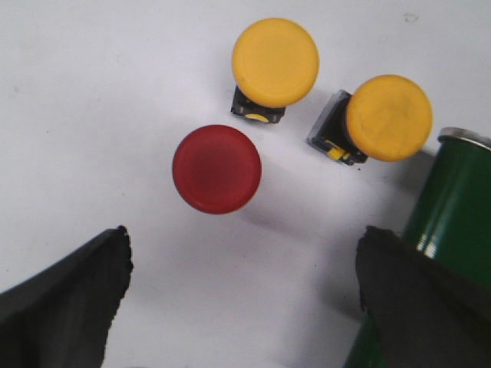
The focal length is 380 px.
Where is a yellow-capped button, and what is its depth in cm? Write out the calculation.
Pixel: (275, 57)
Endpoints: (275, 18), (275, 106)
Span in pixels = 106 - 18 = 88 px
Real span: about 3.8 cm
Distance from the camera = focal length * real span / span in pixels = 380 * 3.8 / 88 = 16.4 cm
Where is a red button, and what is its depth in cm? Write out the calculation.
Pixel: (217, 161)
Endpoints: (173, 169), (261, 169)
Span in pixels = 261 - 173 = 88 px
Real span: about 3.8 cm
Distance from the camera = focal length * real span / span in pixels = 380 * 3.8 / 88 = 16.4 cm
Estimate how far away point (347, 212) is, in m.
0.240
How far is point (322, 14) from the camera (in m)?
0.241
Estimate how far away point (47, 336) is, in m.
0.071
